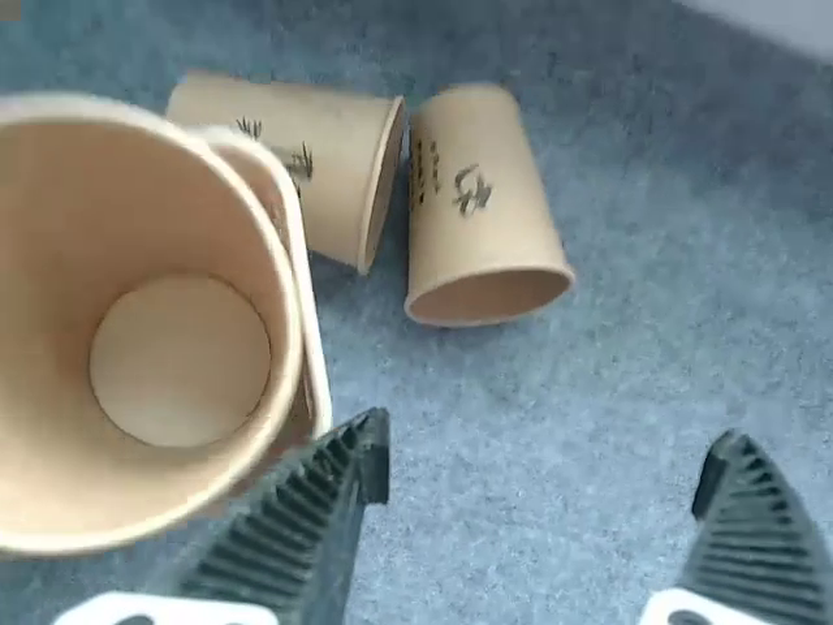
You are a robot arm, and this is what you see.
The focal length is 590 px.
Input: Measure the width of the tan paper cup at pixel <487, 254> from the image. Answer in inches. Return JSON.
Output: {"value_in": 2}
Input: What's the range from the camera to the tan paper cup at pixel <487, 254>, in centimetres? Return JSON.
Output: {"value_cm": 23}
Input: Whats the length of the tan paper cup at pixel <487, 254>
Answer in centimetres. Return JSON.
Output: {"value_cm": 11}
